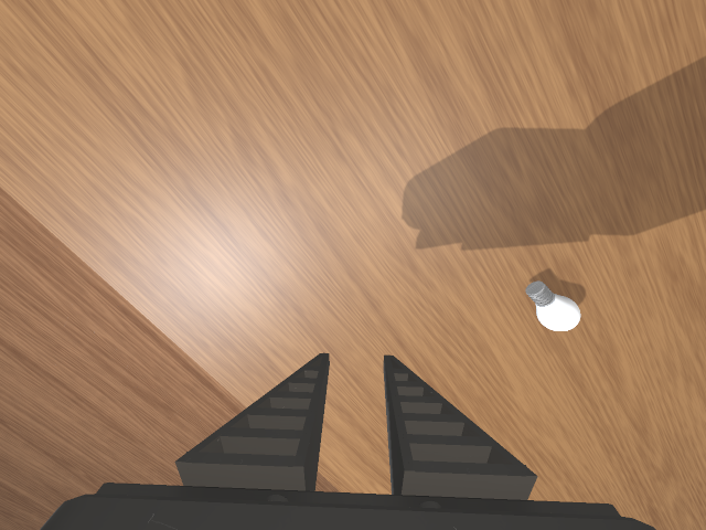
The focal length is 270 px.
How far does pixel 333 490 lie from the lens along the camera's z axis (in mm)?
1463

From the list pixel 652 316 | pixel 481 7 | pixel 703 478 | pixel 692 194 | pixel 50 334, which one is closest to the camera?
pixel 481 7

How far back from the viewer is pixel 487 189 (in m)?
0.165

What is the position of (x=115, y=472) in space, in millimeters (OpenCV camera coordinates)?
(-1282, 1115, 1480)

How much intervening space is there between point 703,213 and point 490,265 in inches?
4.90

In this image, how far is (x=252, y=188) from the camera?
17.0 centimetres

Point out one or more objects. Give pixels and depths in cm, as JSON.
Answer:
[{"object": "bulb", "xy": [553, 308], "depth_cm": 17.1}]

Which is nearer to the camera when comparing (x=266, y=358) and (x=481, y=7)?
(x=481, y=7)

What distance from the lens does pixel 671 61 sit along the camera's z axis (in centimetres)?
13.9

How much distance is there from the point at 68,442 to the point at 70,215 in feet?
6.560

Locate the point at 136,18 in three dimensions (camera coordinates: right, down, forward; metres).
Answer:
(-0.112, -0.127, 0.142)

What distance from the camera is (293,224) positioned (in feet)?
0.582

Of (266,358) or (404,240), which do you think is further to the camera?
(266,358)

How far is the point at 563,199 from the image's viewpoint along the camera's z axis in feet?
0.542

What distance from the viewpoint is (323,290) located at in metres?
0.194

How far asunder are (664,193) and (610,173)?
0.119ft

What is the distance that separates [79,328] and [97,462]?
86.7cm

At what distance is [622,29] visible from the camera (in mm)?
135
